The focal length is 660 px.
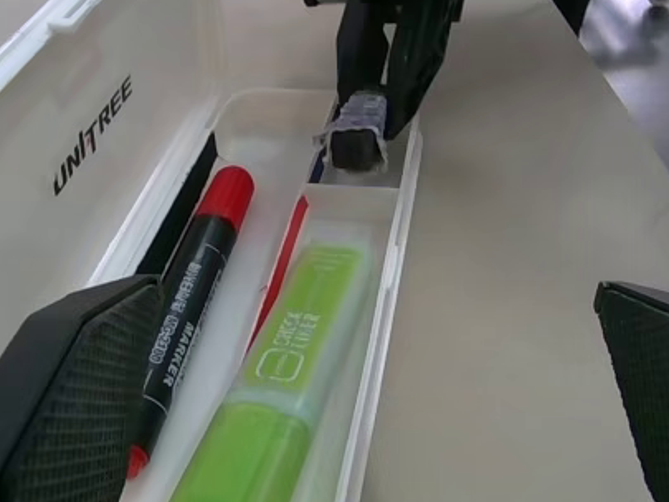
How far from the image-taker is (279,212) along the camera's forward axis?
25.4cm

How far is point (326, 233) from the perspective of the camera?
0.239 meters

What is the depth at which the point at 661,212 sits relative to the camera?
23.6cm

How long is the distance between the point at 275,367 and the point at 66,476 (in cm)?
11.1

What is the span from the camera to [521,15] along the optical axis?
339 mm

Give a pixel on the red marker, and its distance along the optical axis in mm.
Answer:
(192, 294), 210 mm

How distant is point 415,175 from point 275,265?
69 millimetres

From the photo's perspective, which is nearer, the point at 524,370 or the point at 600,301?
the point at 600,301

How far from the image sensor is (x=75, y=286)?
0.201 metres

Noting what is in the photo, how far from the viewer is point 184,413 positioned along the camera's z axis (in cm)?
19.7

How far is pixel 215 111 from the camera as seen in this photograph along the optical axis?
279 mm

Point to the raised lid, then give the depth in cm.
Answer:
[22, 190], 16.5 cm

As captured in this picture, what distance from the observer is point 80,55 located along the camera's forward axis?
0.580 feet

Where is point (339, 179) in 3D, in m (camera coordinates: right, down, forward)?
(0.002, -0.028, 0.257)

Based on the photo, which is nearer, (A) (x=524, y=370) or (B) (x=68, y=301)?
(B) (x=68, y=301)

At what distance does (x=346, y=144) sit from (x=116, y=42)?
0.264 ft

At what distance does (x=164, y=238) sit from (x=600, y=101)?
0.194m

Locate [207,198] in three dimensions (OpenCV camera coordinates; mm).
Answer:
(-47, -19, 240)

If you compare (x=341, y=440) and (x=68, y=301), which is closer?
(x=68, y=301)
